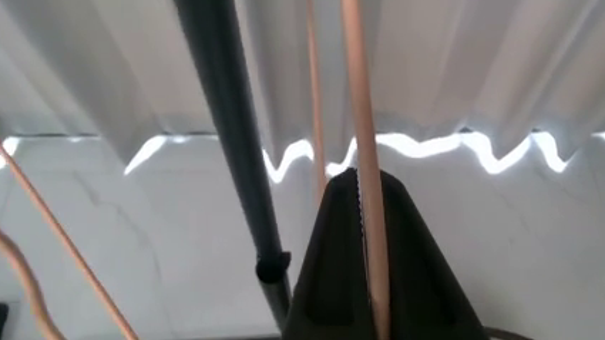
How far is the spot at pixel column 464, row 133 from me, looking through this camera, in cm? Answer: 128.6 cm
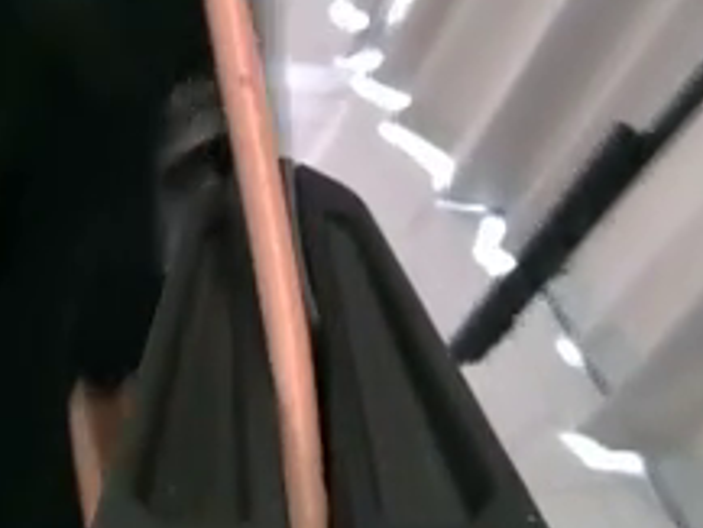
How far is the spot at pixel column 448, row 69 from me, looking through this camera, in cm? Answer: 206.9 cm
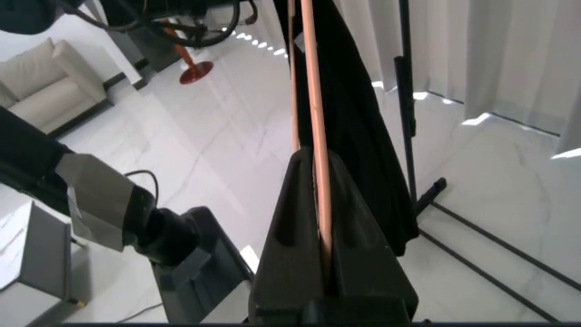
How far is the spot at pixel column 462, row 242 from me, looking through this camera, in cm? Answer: 112.3 cm
